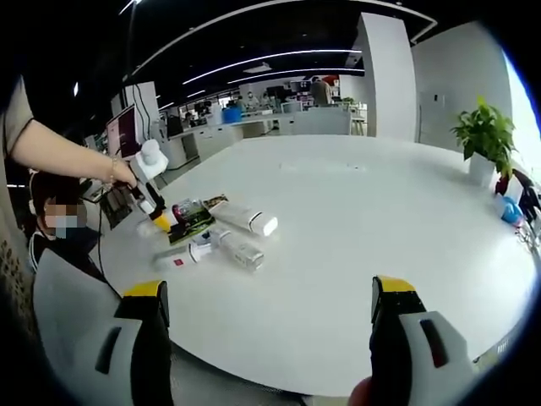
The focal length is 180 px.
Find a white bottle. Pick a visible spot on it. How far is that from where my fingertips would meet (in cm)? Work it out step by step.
Where the fingertips would meet: at (284, 274), depth ≈ 12.8 cm
White bottle: at (248, 257), depth ≈ 25.2 cm
Ahead = object depth - fingertip depth = 25.2 - 12.8 = 12.4 cm
Right of the fingertips ≈ -4.1 cm
Down from the fingertips ≈ 2.6 cm
Distance = √(ahead² + right² + down²) = √(12.4² + (-4.1)² + 2.6²) = 13.3 cm
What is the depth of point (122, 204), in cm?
179.9
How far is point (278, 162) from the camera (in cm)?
66.1
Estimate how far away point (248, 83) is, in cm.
476.6
